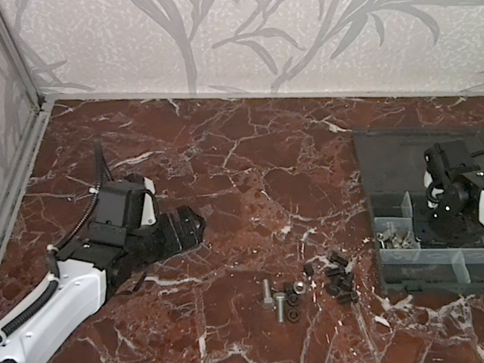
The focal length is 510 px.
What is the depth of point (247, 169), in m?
1.10
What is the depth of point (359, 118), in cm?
120.0
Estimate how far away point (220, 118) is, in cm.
119.7
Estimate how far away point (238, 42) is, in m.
1.16
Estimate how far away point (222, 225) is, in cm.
101.9
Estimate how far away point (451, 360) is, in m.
0.85
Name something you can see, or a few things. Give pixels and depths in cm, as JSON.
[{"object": "silver wing nut in box", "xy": [391, 238], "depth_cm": 96.4}, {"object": "pile of screws and nuts", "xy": [286, 308], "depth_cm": 89.4}, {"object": "black socket screw", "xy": [340, 278], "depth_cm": 93.2}]
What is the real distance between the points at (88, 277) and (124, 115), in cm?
66.9
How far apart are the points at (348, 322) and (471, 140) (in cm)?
53.5
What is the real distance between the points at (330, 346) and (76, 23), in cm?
84.0
